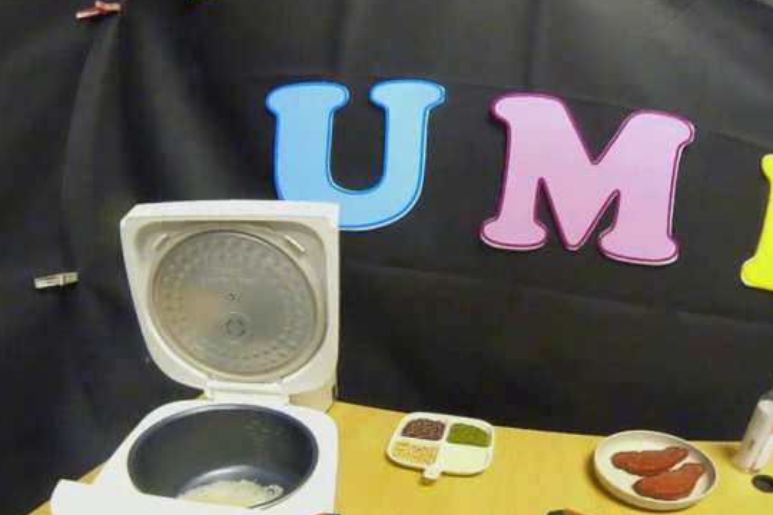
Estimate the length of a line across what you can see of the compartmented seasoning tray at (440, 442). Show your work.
Real size ≈ 16.2 cm
Edge pixels: (389, 439), (491, 456)
Size in the image = √((491 - 389)² + (456 - 439)²) = 103 px
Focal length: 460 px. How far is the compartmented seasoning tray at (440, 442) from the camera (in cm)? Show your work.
Distance from the camera = focal length · real size / size in the image = 460 · 16.2 / 103 = 72.3 cm
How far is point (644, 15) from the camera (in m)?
0.59
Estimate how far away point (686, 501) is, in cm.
51.9
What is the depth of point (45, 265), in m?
0.72
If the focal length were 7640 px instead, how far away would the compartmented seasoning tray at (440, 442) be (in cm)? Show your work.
Distance from the camera = focal length · real size / size in the image = 7640 · 16.2 / 103 = 1201.6 cm
